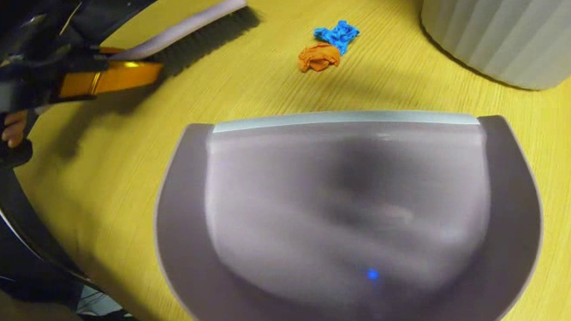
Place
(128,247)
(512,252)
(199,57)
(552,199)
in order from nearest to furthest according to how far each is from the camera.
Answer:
(512,252) < (552,199) < (128,247) < (199,57)

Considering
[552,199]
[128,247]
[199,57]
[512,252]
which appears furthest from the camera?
[199,57]

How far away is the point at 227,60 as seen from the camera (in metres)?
0.279

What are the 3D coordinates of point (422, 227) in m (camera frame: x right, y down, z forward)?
(0.080, 0.042, 0.141)

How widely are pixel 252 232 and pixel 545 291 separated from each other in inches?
9.22

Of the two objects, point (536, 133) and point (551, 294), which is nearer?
point (551, 294)

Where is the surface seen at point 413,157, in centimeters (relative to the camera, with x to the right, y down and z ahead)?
(7.8, -0.4, 15.6)

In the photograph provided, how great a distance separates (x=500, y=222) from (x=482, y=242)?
1.7 centimetres

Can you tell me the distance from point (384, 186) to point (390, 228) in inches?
1.17

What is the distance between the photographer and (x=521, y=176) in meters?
0.110

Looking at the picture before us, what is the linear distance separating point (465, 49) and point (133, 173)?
0.337m

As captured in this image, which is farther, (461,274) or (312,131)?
(312,131)

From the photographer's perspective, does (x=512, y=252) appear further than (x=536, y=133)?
No

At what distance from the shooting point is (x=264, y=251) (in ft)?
0.507

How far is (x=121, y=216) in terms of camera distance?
226 millimetres

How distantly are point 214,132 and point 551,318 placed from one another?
1.042ft

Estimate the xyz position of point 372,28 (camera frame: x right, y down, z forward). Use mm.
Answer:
(83, -171, 261)

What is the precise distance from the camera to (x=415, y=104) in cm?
20.8

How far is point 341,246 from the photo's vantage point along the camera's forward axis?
147 mm

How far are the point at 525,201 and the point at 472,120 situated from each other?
0.242 feet

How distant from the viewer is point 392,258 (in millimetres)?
136

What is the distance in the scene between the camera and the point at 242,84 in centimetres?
25.5

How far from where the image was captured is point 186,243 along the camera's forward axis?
143 mm
